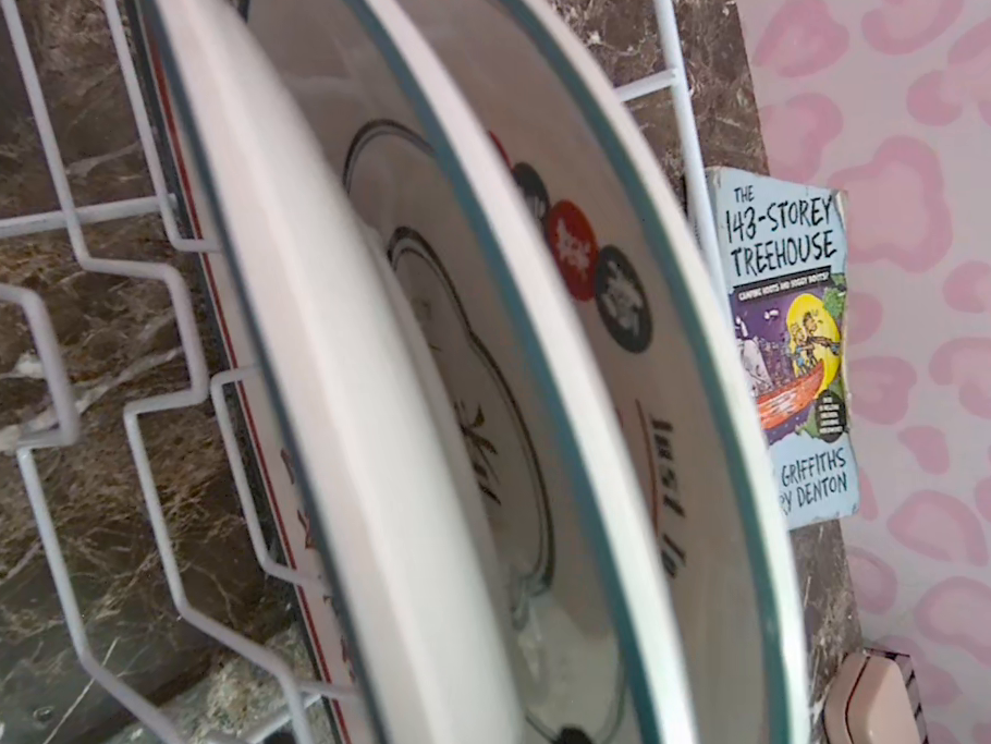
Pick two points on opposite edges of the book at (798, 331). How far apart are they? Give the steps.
Real size ≈ 20.0 cm
Opposite edges: (774, 179), (829, 519)
Size in the image = √((829 − 774)² + (519 − 179)²) = 344 px
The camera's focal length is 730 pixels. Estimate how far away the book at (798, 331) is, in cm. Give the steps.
Depth = focal length × real size / size in the image = 730 × 20.0 / 344 = 42.4 cm
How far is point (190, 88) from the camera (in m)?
0.066
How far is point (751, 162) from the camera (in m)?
0.484
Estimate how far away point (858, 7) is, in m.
0.503
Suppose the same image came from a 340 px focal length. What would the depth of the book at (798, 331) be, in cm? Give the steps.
Depth = focal length × real size / size in the image = 340 × 20.0 / 344 = 19.8 cm
